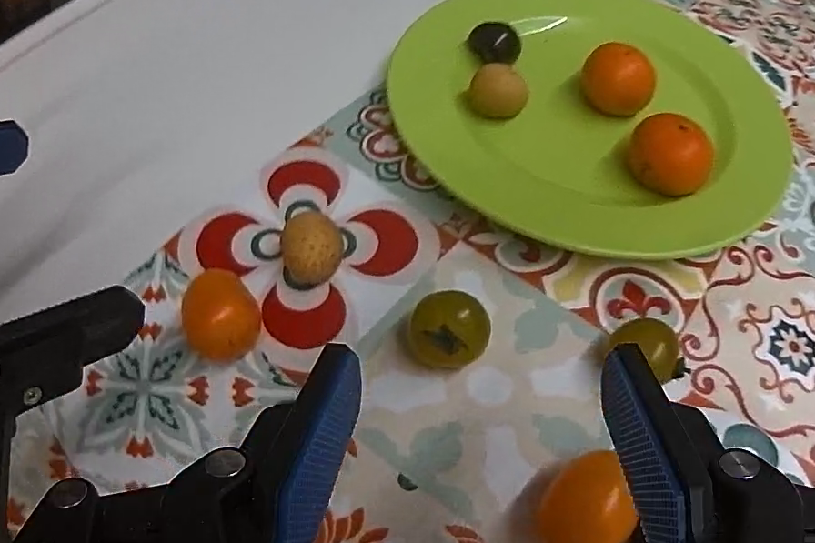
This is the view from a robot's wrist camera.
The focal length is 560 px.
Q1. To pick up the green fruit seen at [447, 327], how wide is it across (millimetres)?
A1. 28 millimetres

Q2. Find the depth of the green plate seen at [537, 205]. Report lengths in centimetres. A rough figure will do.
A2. 23 centimetres

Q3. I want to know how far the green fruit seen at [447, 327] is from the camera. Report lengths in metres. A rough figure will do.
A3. 0.19 metres

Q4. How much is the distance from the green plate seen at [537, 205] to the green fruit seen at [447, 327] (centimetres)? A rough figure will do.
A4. 7 centimetres

